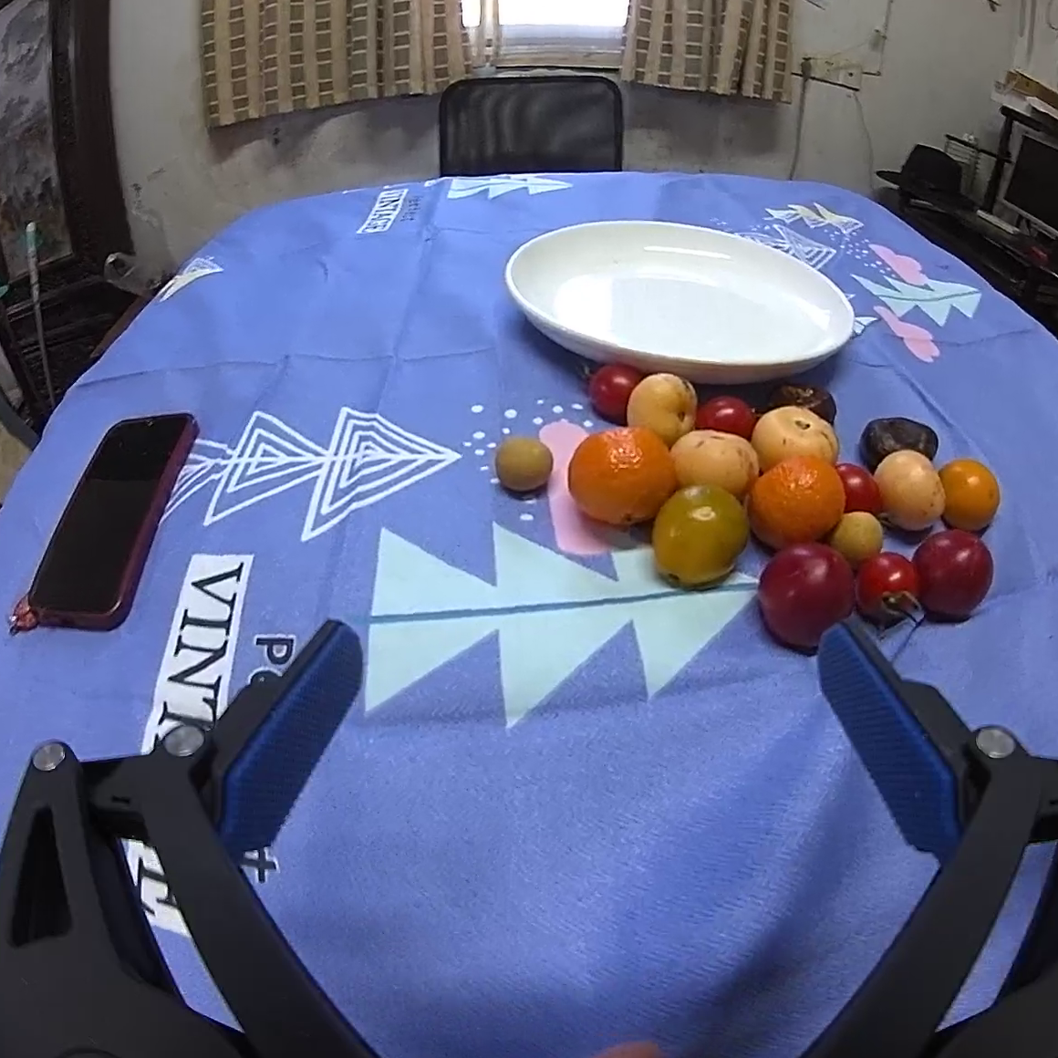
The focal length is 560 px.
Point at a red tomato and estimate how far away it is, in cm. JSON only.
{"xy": [611, 383], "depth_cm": 30.3}
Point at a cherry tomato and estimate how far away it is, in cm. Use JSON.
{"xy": [732, 416], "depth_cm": 28.4}
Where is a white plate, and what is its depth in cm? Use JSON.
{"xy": [657, 296], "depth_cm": 42.3}
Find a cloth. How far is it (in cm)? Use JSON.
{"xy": [586, 815], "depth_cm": 15.4}
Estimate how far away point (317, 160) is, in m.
1.210
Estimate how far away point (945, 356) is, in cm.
39.9
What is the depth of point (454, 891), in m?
0.131
